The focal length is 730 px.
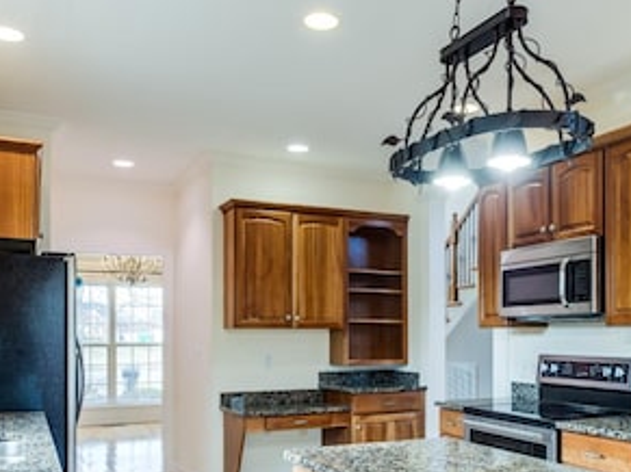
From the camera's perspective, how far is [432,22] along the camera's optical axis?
331cm

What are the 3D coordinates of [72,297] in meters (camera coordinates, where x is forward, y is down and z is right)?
(4.13, 0.35, -1.33)

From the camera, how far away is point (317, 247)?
5.56 metres

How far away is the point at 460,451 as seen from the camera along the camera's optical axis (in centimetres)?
232

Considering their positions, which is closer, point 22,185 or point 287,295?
point 22,185

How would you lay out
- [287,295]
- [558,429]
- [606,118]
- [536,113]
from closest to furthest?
[536,113]
[558,429]
[606,118]
[287,295]

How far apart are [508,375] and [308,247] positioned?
1.87 meters

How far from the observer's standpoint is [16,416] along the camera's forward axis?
3.76 metres

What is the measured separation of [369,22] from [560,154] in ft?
4.80

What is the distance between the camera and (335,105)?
4.46m

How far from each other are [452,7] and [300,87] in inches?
48.0

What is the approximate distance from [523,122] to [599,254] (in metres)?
1.87

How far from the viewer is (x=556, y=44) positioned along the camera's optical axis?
3.48m

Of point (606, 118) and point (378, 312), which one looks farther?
point (378, 312)

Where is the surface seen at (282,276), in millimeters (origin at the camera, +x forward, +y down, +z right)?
(5420, 308, -230)

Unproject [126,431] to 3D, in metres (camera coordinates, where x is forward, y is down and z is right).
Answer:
(9.59, 2.60, -2.47)

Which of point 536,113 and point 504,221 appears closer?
point 536,113

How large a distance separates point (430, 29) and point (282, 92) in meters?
1.12

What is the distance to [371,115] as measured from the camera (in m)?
4.67

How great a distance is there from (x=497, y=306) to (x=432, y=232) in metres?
2.07

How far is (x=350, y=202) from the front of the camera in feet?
20.0

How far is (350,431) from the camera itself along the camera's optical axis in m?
5.25

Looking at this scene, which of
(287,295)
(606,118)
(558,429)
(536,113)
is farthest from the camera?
(287,295)
